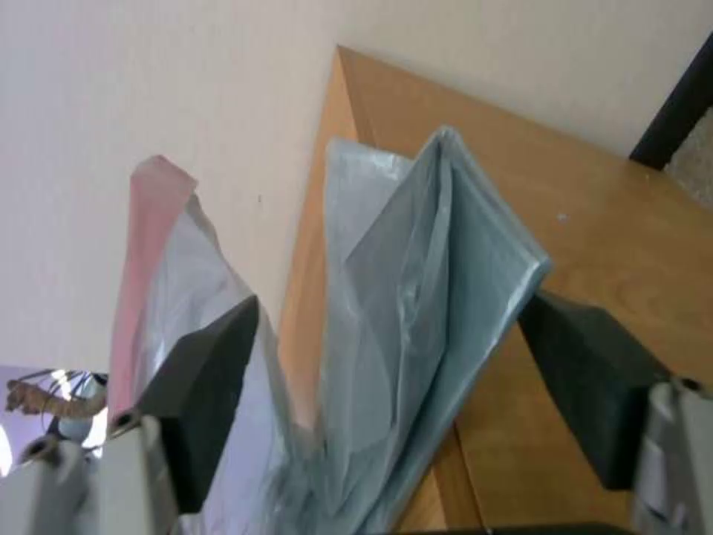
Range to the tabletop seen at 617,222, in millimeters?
Roughly 312 mm.
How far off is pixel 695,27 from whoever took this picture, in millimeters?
414 mm from the camera.
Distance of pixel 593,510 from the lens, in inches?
5.0 in.
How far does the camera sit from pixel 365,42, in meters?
Roughly 0.357 m from the viewpoint.
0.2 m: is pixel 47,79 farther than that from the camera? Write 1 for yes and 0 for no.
1
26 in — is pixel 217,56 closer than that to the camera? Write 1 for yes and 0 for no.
1
